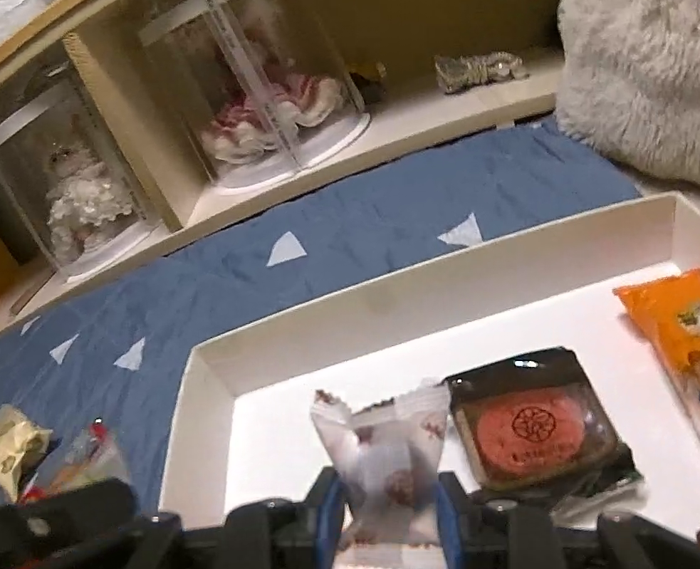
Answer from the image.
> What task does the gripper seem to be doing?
Moving wrapped snacks into or out of a box
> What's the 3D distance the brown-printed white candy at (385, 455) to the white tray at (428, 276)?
18.9 cm
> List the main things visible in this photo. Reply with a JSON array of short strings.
["white open box", "white wrapped candy with brown print", "dark package with a reddish center", "orange packet", "blue cloth with white triangles", "wooden shelf", "two clear display cases", "fluffy white object", "black gripper with blue tips"]
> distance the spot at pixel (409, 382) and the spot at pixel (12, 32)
84.1 cm
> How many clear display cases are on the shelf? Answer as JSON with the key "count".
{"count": 2}
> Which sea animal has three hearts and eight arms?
An octopus
